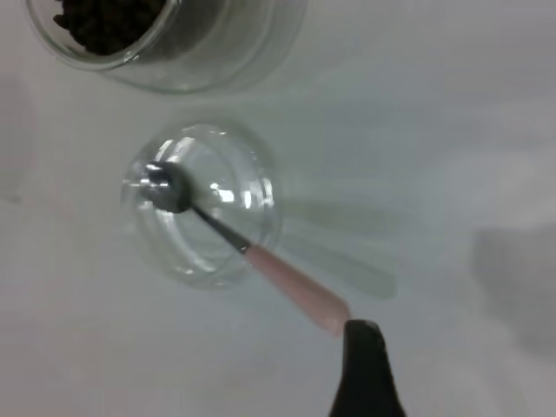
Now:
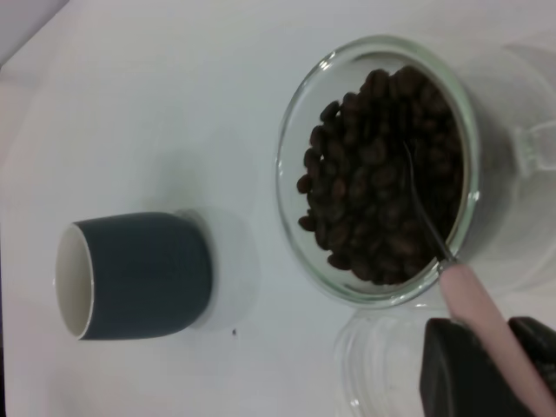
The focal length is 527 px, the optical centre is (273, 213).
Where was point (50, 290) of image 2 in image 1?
out of view
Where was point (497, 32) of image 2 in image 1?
out of view
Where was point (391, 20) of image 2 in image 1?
out of view
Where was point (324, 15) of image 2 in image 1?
out of view
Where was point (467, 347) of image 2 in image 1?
on the gripper
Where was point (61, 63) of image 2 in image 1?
out of view
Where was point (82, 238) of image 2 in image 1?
out of view
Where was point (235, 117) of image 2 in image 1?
out of view
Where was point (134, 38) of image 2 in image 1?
out of view
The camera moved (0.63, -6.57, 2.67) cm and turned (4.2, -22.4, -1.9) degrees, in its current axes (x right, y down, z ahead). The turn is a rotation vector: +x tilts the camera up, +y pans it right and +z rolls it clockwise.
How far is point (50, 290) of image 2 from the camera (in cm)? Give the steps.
Match in image 1: out of view, so can't triangulate
Estimated depth ≈ 69.5 cm
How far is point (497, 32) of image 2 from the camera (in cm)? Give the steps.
Match in image 1: out of view, so can't triangulate
Estimated depth ≈ 22.1 cm
